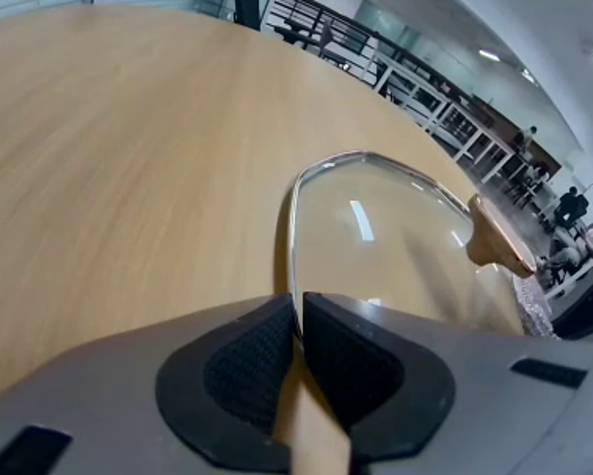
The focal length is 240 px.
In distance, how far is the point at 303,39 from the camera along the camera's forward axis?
3.008 feet

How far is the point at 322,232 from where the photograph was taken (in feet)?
0.519

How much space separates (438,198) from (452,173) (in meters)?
0.163

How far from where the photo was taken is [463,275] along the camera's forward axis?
0.620 ft

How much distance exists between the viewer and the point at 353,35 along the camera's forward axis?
8.838ft

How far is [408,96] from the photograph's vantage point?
10.181 feet

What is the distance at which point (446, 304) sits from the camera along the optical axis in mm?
167

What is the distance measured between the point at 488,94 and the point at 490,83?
0.233 metres

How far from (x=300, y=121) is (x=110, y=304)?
0.236 metres

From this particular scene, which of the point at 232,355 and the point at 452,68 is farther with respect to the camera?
the point at 452,68

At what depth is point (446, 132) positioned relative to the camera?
3440 millimetres

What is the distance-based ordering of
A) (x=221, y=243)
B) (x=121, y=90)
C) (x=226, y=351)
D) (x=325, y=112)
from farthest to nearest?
(x=325, y=112) > (x=121, y=90) > (x=221, y=243) > (x=226, y=351)

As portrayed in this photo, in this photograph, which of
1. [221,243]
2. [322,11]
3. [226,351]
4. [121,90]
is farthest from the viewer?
[322,11]

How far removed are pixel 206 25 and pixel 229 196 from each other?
0.515 m

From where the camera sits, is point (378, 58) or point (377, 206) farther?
point (378, 58)

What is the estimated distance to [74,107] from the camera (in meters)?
0.120

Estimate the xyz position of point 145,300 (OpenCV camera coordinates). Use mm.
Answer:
(-63, 29, 92)

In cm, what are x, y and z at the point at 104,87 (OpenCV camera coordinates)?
(-17.2, -12.4, 14.4)

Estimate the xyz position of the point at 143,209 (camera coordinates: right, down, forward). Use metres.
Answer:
(-0.081, -0.012, 0.112)

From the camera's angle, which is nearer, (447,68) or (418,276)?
(418,276)

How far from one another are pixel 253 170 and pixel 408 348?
141 millimetres

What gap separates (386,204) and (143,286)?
19.7cm

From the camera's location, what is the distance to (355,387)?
0.087 metres
